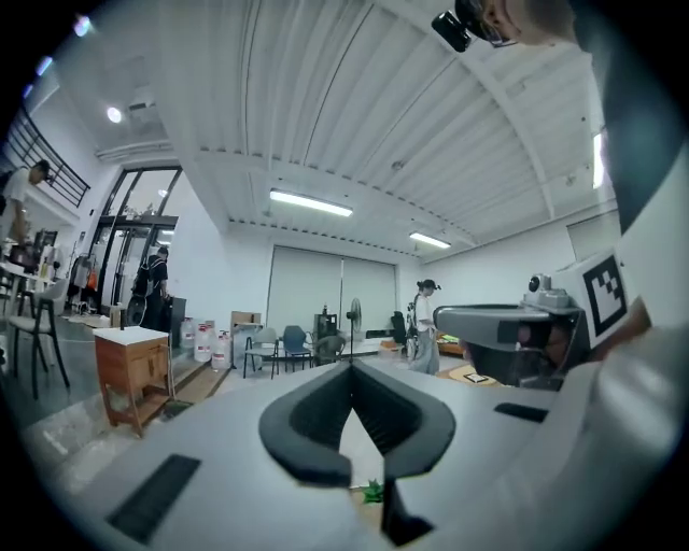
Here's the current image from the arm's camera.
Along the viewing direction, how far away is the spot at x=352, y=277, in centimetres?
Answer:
416.7 cm
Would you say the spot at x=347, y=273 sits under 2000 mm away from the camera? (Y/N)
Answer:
N
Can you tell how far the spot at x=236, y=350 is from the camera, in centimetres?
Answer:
231.6 cm
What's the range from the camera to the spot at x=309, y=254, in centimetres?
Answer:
386.9 cm
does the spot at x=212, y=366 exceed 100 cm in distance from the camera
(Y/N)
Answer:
Y
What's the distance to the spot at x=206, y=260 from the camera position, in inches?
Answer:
109.8 in
